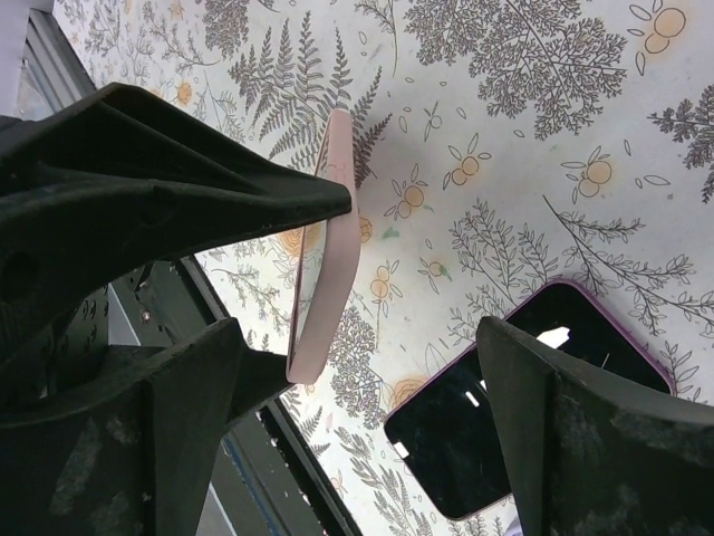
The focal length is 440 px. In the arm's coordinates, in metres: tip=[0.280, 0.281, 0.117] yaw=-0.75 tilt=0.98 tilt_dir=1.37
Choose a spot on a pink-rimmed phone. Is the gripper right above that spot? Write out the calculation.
Pink-rimmed phone: at (330, 251)
Spot straight below the gripper: (479, 294)
Error right in the image: about -0.003 m
Error up in the image: about 0.027 m
Image right, in the arm's axes = (cos(yaw), sin(yaw)) = (cos(-0.75), sin(-0.75)) = (0.732, -0.682)
Image up, in the arm's axes = (-sin(yaw), cos(yaw)) = (0.682, 0.732)
Move = error right * image right + error up * image up = -0.003 * (0.732, -0.682) + 0.027 * (0.682, 0.732) = (0.016, 0.022) m
Target = tip + move = (0.280, 0.281) + (0.016, 0.022) = (0.296, 0.303) m
Length of the move = sqrt(0.016^2 + 0.022^2) = 0.027 m
Lined up (within 0.02 m)? 0.027 >= 0.02, so no
